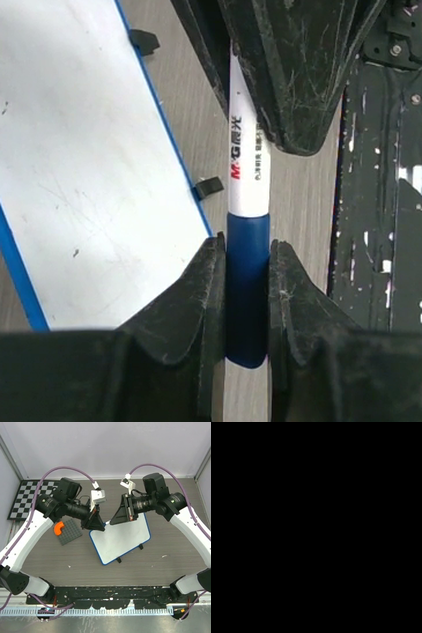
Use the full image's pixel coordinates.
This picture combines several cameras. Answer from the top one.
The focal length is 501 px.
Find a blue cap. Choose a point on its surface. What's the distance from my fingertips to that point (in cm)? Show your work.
Where the fingertips would meet: at (243, 250), depth ~ 14.9 cm
Blue cap: at (248, 293), depth ~ 12.5 cm
Forward = object depth - fingertip depth = 12.5 - 14.9 = -2.4 cm
Right of the fingertips ~ 0.2 cm
Down from the fingertips ~ 0.8 cm
Total distance = sqrt(forward**2 + right**2 + down**2) = sqrt((-2.4)**2 + 0.2**2 + 0.8**2) = 2.5 cm
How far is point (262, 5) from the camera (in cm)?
9.3
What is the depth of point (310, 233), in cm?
46.8
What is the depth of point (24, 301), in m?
0.224
